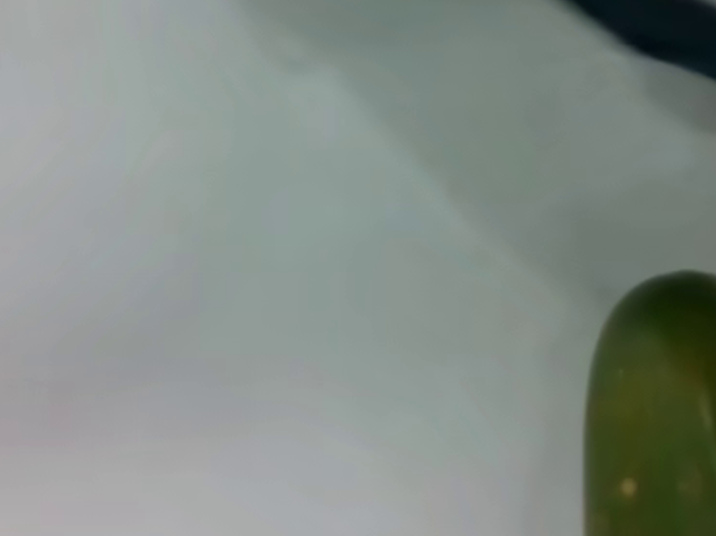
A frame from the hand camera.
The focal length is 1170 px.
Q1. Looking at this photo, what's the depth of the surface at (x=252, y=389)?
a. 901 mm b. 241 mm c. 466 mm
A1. b. 241 mm

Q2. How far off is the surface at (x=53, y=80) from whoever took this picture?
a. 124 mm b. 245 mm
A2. b. 245 mm

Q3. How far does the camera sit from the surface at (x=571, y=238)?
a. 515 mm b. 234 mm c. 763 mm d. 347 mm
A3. b. 234 mm

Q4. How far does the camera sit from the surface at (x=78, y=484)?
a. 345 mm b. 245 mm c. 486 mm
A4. b. 245 mm

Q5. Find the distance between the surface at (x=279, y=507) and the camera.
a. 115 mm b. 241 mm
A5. b. 241 mm

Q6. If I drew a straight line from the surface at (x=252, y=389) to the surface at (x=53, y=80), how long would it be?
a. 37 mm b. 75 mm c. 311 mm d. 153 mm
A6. b. 75 mm

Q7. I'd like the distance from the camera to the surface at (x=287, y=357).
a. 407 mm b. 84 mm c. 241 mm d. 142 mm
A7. c. 241 mm

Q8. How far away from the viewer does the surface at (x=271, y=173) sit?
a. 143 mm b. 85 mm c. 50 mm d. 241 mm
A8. d. 241 mm

